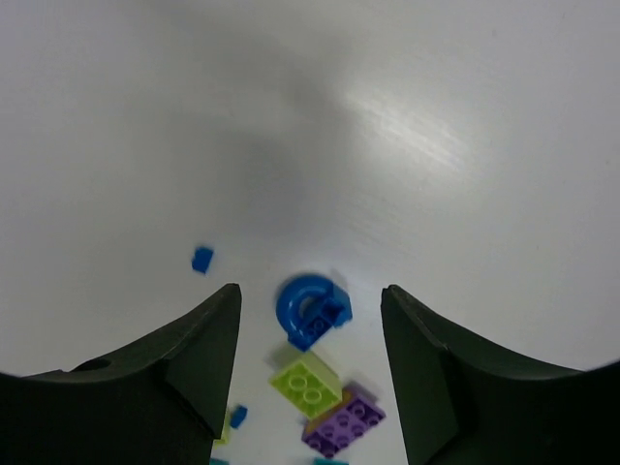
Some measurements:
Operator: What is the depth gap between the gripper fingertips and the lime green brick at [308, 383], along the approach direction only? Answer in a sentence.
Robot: Along the tool axis, the lime green brick at [308, 383] sits beyond the tool tip by 1.9 cm.
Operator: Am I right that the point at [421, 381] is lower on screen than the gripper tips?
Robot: Yes.
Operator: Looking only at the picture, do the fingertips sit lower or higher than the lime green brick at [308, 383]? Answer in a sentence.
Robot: In the picture, the fingertips appear higher than the lime green brick at [308, 383].
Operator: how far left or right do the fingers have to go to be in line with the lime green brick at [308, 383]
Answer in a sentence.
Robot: The horizontal offset in the image from the tool tip to the lime green brick at [308, 383] is 0.3 cm left.
